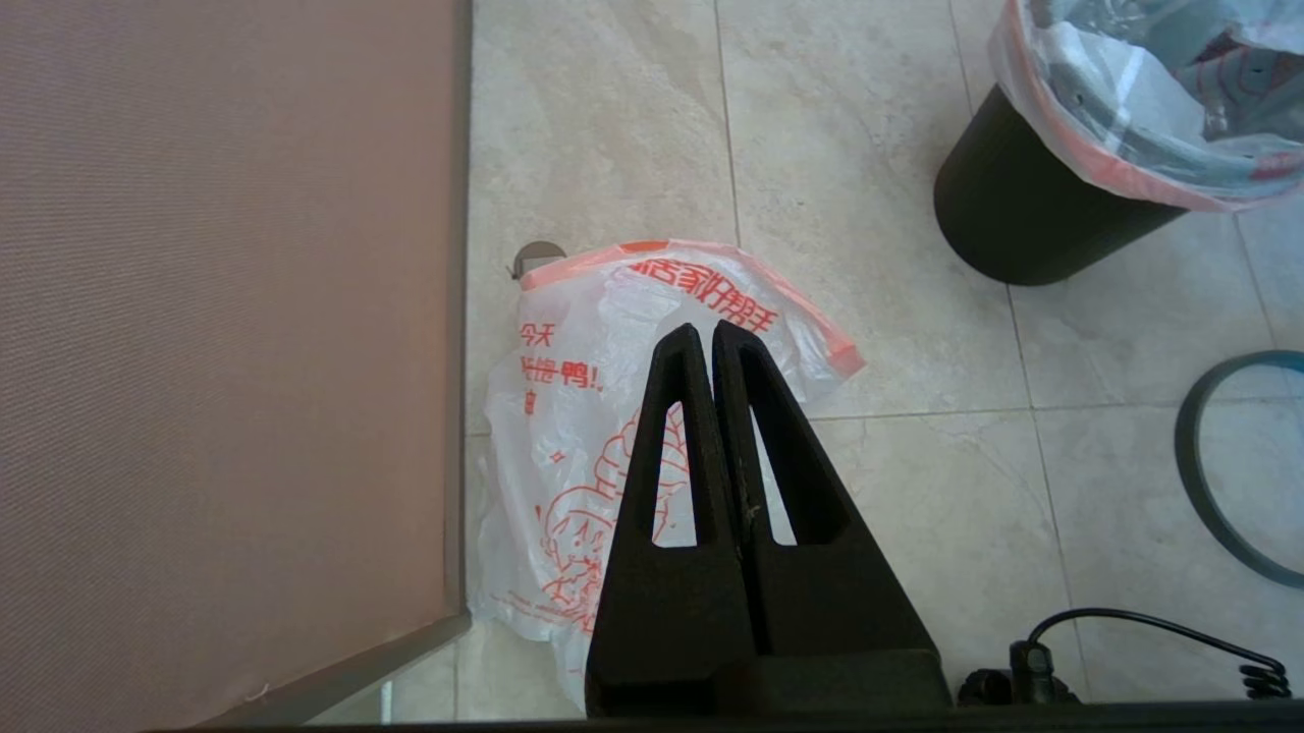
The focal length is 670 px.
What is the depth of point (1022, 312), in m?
0.745
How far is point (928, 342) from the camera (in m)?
0.730
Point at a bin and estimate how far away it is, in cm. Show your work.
Position in the image: (1018, 218)
Endpoints: (948, 153), (1105, 256)
Apparent span = √((1105 - 948)² + (256 - 153)²) = 188 px
Physical span ≈ 19.0 cm
Depth = focal length · physical span / apparent span = 670 · 19.0 / 188 = 67.7 cm
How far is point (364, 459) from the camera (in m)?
0.445
